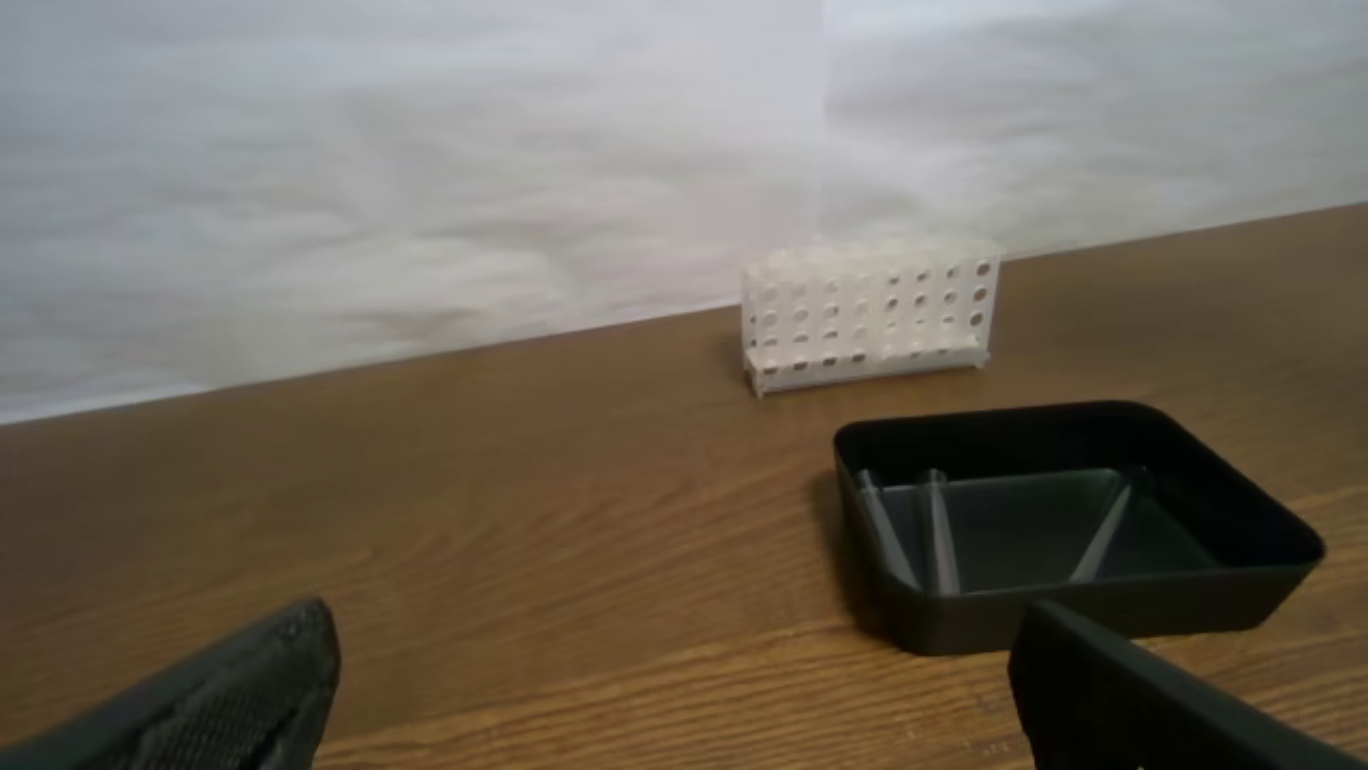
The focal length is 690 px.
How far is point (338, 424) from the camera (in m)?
0.523
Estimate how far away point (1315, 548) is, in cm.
29.2
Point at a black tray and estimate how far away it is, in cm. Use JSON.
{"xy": [1084, 512], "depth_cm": 37.6}
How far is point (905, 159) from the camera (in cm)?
63.5
